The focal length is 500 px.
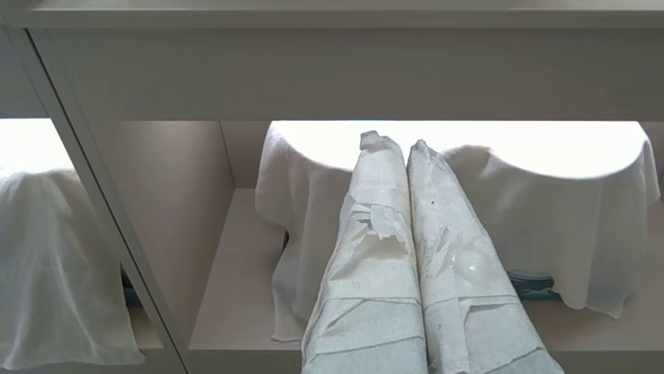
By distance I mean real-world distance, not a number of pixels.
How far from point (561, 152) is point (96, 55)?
52.7 cm

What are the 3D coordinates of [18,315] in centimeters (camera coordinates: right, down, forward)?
(-44.3, 18.2, 73.2)

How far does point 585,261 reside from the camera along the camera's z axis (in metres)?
0.624

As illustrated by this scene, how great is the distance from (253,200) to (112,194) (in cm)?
41.3

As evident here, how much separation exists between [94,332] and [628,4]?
0.745m

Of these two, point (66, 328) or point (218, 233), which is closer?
point (66, 328)

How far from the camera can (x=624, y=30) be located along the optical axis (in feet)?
1.218

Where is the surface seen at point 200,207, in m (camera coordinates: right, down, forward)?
(-0.199, 0.031, 0.779)

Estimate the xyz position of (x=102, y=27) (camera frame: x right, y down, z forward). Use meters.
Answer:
(-0.174, -0.122, 0.392)

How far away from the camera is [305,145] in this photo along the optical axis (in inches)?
25.92

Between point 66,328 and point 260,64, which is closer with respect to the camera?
point 260,64

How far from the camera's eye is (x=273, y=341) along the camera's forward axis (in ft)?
2.385

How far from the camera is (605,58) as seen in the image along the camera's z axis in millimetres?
388

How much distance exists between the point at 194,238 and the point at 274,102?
378 millimetres

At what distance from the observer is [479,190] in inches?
24.89

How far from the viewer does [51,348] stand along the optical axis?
0.733 m

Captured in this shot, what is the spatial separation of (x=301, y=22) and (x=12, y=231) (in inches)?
21.78

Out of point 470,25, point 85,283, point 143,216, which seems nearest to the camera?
point 470,25

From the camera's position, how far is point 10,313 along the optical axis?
73.6 cm

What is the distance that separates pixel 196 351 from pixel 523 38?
0.602m

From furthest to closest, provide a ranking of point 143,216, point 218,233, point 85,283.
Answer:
1. point 218,233
2. point 85,283
3. point 143,216

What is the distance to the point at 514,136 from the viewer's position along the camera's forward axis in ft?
2.087

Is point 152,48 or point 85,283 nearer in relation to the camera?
point 152,48
